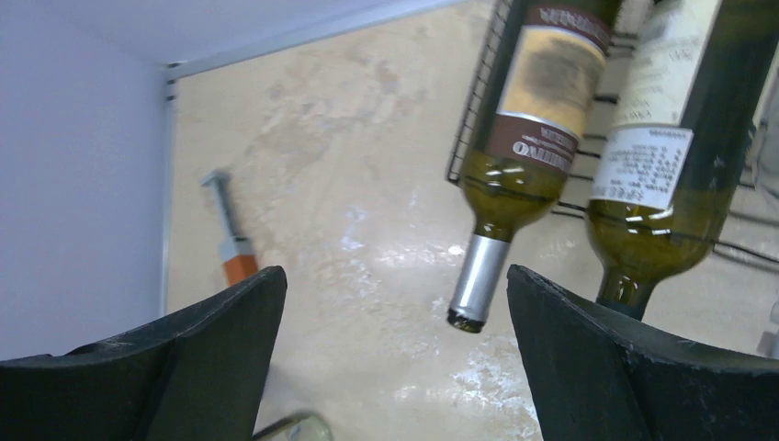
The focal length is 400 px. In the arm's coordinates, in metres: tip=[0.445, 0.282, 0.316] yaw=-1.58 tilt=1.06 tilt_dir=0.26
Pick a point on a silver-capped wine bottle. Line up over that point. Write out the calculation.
Silver-capped wine bottle: at (528, 101)
Going straight down, the gripper lands at: (485, 297)
Offset right in the image ≈ 0.042 m
Offset up in the image ≈ 0.120 m
Image right, in the arm's axes = (cos(yaw), sin(yaw)) = (cos(-1.58), sin(-1.58)) = (-0.009, -1.000)
Image up, in the arm's axes = (-sin(yaw), cos(yaw)) = (1.000, -0.009)
Move = offset right × image right + offset up × image up = 0.042 × (-0.009, -1.000) + 0.120 × (1.000, -0.009) = (0.120, -0.043) m
Target = tip + move = (0.445, 0.282) + (0.120, -0.043) = (0.565, 0.239) m
Distance to move = √(0.120² + (-0.043)²) = 0.127 m
Lined up before the move (within 0.02 m)? 0.127 ≥ 0.02, so no
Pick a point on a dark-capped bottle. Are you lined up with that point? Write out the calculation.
Dark-capped bottle: at (684, 110)
Going straight down, the gripper lands at: (485, 297)
Offset right in the image ≈ 0.123 m
Offset up in the image ≈ 0.100 m
Image right, in the arm's axes = (cos(yaw), sin(yaw)) = (cos(-1.58), sin(-1.58)) = (-0.009, -1.000)
Image up, in the arm's axes = (-sin(yaw), cos(yaw)) = (1.000, -0.009)
Move = offset right × image right + offset up × image up = 0.123 × (-0.009, -1.000) + 0.100 × (1.000, -0.009) = (0.099, -0.124) m
Target = tip + move = (0.445, 0.282) + (0.099, -0.124) = (0.544, 0.158) m
Distance to move = √(0.099² + (-0.124)²) = 0.159 m
Lined up (within 0.02 m)? 0.159 ≥ 0.02, so no
